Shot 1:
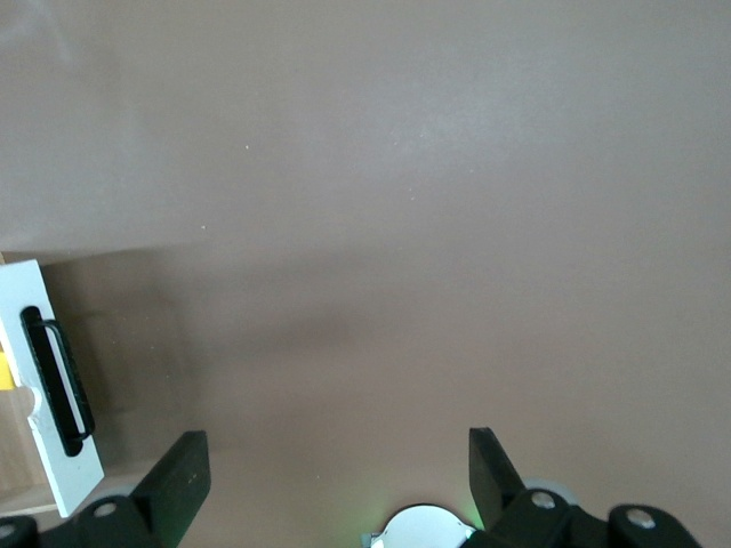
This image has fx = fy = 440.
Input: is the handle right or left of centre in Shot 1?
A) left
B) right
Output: A
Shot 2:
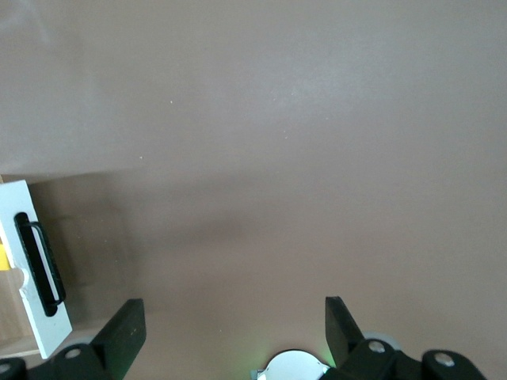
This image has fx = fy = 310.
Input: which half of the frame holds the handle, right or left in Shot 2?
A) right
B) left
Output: B
